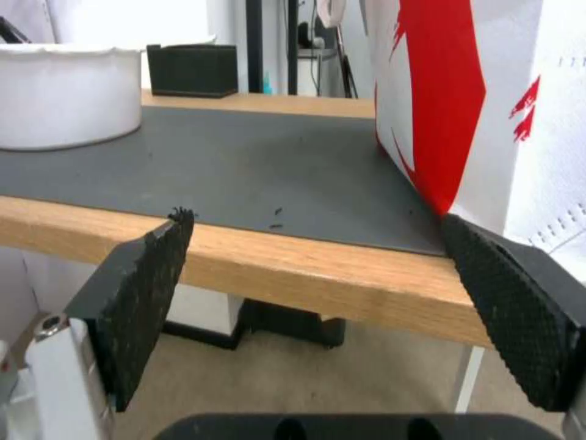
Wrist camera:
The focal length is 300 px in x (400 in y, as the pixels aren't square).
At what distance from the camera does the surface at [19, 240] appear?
286 millimetres

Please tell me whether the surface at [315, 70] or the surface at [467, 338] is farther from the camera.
the surface at [315, 70]

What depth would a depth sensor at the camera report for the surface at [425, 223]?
255 millimetres

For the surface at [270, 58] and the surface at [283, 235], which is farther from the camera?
the surface at [270, 58]

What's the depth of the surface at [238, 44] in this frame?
1046 millimetres

